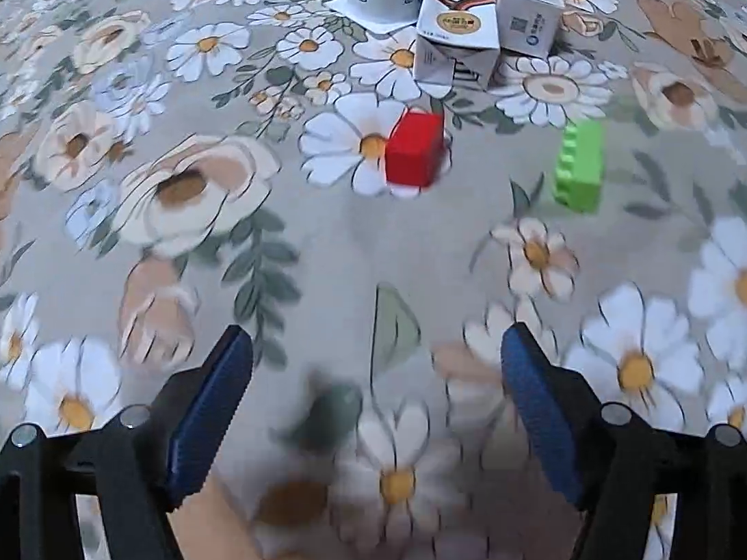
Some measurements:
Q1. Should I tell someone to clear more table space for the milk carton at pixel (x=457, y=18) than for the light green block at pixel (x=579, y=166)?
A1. Yes.

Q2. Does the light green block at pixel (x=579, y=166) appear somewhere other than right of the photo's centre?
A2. No.

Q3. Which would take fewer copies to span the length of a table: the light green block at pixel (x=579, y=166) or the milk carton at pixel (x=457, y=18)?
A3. The milk carton.

